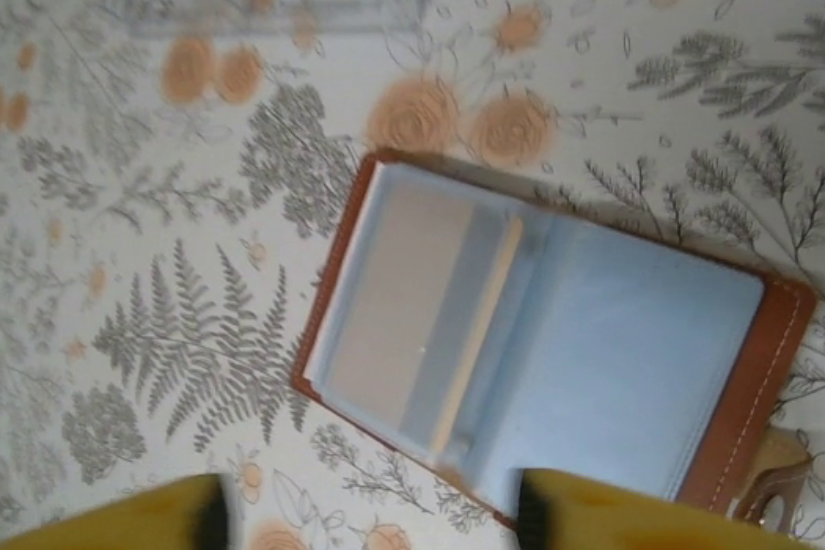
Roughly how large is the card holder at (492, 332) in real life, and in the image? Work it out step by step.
Actual size ≈ 15.8 cm
Edges: (318, 294), (760, 434)
Size in the image = sqrt((760 - 318)^2 + (434 - 294)^2) = 464 px
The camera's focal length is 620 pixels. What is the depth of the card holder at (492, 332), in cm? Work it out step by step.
Distance = focal length * actual size / size in the image = 620 * 15.8 / 464 = 21.1 cm
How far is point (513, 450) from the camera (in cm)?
19.8
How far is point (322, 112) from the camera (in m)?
0.27
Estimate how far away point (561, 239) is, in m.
0.20
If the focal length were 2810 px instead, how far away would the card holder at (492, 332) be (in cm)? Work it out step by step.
Distance = focal length * actual size / size in the image = 2810 * 15.8 / 464 = 95.7 cm
